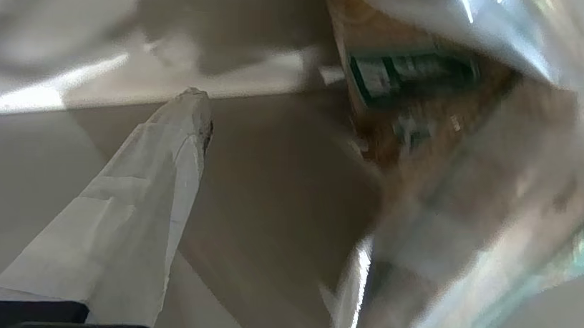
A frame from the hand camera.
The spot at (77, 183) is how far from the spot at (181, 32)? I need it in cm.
5.7
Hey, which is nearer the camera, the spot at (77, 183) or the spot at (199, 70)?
spot at (77, 183)
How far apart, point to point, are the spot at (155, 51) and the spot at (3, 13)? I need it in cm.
4.2
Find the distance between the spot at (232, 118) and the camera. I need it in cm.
18.0
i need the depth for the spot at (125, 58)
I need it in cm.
15.3
